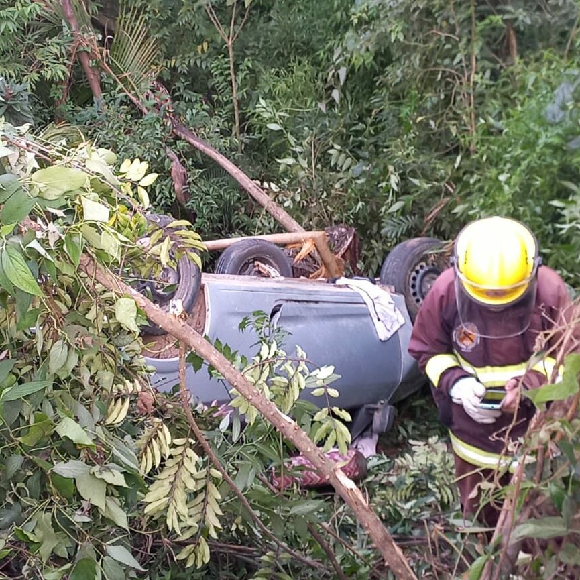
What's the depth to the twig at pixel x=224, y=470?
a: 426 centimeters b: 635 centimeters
a
